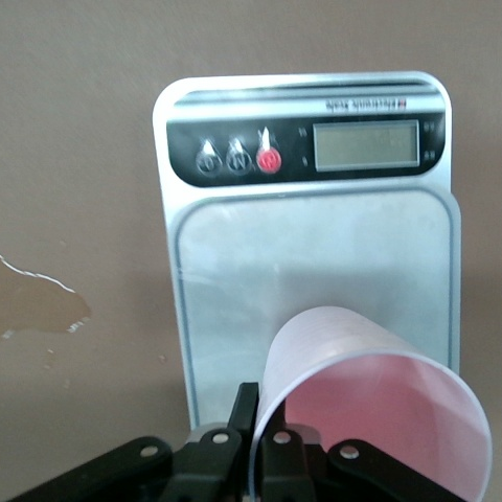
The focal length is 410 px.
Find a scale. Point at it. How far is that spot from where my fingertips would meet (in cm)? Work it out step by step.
Where the fingertips would meet: at (261, 408), depth ~ 16.4 cm
Scale: at (305, 183), depth ~ 20.3 cm
Ahead = object depth - fingertip depth = 20.3 - 16.4 = 3.9 cm
Right of the fingertips ~ 2.0 cm
Down from the fingertips ~ -9.8 cm
Distance = sqrt(ahead**2 + right**2 + down**2) = sqrt(3.9**2 + 2.0**2 + (-9.8)**2) = 10.7 cm
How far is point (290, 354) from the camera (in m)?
0.154
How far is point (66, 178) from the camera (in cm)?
21.1
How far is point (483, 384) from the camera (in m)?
0.257
